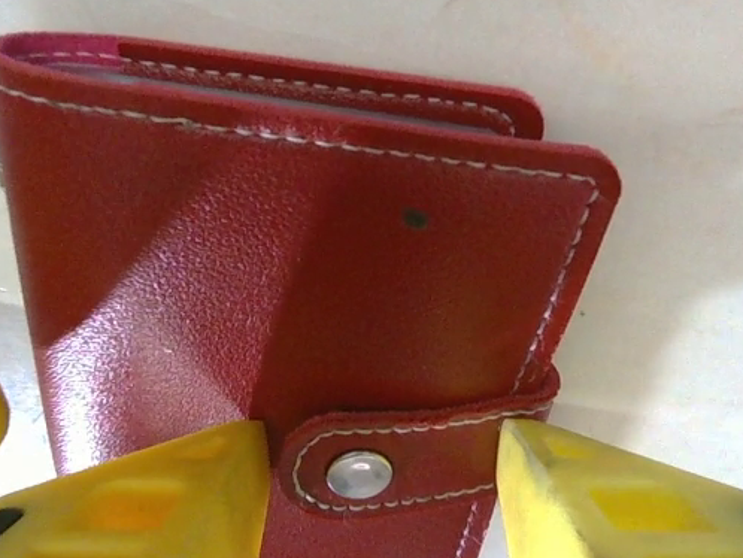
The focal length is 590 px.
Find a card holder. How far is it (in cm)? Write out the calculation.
Position in the image: (293, 257)
Edge pixels: (23, 295), (554, 366)
Span in pixels = sqrt((554 - 23)**2 + (366 - 295)**2) = 536 px
Physical span ~ 7.3 cm
Distance from the camera = focal length * physical span / span in pixels = 590 * 7.3 / 536 = 8.0 cm
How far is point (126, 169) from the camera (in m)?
0.07
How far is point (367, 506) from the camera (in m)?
0.09
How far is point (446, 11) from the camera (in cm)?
7.4
